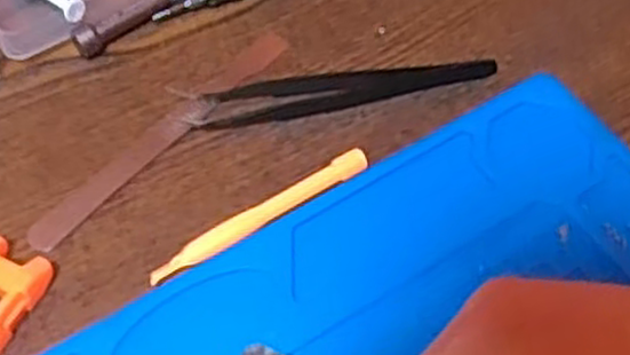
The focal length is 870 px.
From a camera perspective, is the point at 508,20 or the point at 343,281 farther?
the point at 508,20

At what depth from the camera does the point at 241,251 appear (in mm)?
284

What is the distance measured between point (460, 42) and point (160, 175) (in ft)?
0.413

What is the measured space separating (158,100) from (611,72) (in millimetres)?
171

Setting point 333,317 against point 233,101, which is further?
point 233,101

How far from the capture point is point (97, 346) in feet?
0.878

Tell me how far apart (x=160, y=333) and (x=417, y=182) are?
0.326ft

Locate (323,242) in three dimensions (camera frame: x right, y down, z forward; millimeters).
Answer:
(3, 21, 286)

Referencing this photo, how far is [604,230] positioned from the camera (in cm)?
28.8

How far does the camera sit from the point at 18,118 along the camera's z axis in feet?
1.049

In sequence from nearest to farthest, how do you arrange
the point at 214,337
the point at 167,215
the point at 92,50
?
1. the point at 214,337
2. the point at 167,215
3. the point at 92,50

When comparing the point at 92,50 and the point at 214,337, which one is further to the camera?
the point at 92,50

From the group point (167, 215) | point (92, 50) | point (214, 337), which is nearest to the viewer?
point (214, 337)

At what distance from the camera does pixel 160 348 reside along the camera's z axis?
26.8cm

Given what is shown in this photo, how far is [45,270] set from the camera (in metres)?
0.276

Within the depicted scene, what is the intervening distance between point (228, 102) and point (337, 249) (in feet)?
0.240

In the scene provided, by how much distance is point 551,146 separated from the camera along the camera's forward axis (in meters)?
0.305

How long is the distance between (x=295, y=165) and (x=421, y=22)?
0.083 meters

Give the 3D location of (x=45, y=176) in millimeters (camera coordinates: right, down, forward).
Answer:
(-95, 0, 305)

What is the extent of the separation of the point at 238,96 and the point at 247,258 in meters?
0.068

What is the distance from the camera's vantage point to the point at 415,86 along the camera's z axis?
32.7 cm

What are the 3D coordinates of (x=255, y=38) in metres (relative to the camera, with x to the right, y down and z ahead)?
(-0.023, -0.054, 0.339)

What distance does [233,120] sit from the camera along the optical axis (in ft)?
1.035
